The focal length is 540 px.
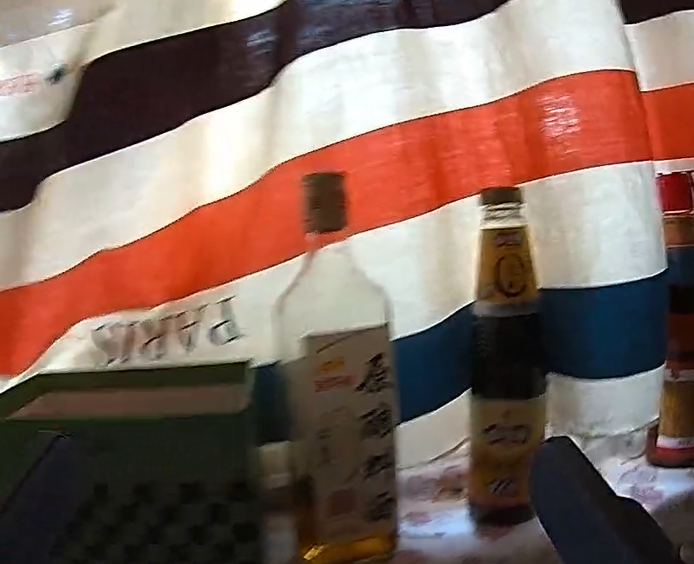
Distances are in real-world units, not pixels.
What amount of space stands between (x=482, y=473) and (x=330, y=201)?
0.22 metres

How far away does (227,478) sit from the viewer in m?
0.27

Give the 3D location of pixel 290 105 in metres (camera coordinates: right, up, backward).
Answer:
(-0.037, 0.120, -0.348)

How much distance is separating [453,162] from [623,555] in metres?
0.33

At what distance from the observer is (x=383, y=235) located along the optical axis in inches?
14.06

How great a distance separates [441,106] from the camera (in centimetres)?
36.2

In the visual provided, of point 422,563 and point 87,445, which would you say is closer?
point 87,445

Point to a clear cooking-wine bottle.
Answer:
(347, 398)

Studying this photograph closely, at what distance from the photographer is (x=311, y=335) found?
30.4 cm

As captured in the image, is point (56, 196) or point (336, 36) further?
point (336, 36)

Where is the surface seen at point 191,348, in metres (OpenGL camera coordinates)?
(-0.112, -0.049, -0.373)

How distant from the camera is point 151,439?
10.14 inches

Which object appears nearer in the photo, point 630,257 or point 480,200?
point 630,257

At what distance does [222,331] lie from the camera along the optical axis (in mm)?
369

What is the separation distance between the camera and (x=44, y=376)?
0.34 meters

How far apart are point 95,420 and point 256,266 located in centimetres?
15.5

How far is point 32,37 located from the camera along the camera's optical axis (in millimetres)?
344

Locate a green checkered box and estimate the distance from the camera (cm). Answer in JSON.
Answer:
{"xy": [138, 485], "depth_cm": 25.7}

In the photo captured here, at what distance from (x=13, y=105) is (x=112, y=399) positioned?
0.25m
